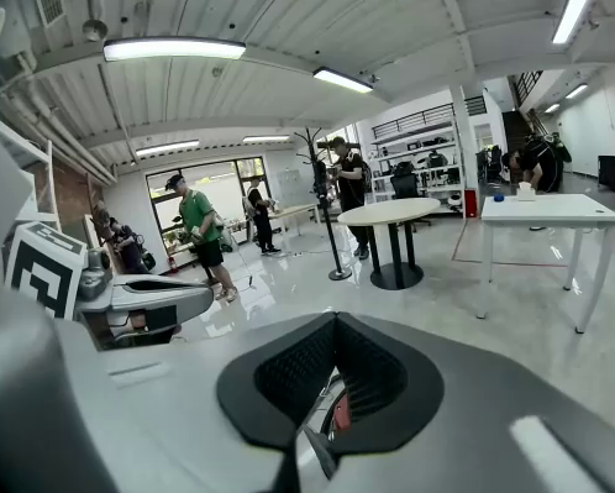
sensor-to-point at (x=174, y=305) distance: 15cm
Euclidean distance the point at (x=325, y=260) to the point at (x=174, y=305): 245cm
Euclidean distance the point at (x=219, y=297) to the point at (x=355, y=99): 405cm
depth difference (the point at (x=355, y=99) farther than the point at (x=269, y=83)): 81cm
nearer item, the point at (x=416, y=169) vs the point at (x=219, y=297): the point at (x=219, y=297)
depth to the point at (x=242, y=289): 239cm
